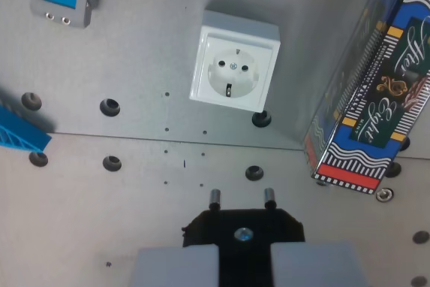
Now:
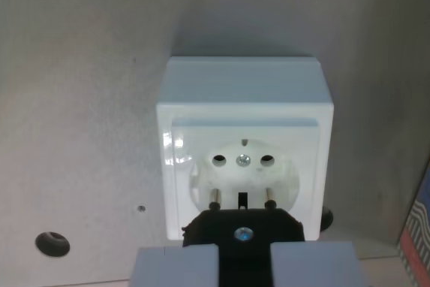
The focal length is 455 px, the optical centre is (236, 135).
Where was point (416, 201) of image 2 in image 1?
[315, 115]
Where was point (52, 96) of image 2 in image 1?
[137, 18]
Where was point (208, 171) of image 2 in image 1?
[216, 68]
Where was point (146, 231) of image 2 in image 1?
[166, 109]
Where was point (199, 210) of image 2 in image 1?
[209, 83]
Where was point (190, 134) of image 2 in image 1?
[214, 42]
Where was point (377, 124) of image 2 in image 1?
[302, 68]
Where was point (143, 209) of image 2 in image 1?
[168, 94]
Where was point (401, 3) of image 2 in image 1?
[321, 6]
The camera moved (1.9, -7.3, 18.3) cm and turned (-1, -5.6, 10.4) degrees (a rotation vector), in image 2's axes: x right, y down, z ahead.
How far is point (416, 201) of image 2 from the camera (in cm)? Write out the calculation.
Match in image 1: (315, 115)
Lens distortion: small
With the camera's turn undone = (315, 115) rotated by (1, 5.6, -10.4) degrees = (356, 88)
Shift in y = 88 - 201 = -113 px
Pixels from centre = 88 - 135 = -47 px
Depth = (focal length * move down - pixels from centre * move ahead) / shift = (455 * (-7.3) - (-47) * 18.3) / (-113) = (-3321.5 - (-860.1)) / (-113) = -2461.4 / (-113) = 21.8 cm
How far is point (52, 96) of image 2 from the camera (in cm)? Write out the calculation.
Match in image 1: (137, 18)
Lens distortion: small
With the camera's turn undone = (137, 18) rotated by (1, 5.6, -10.4) degrees = (162, 27)
Shift in x = 162 - 52 = 110 px
Pixels from centre = 162 - 236 = -74 px
Depth = (focal length * move right - pixels from centre * move ahead) / shift = (455 * 1.9 - (-74) * 18.3) / 110 = (864.5 - (-1354.2)) / 110 = 2218.7 / 110 = 20.2 cm
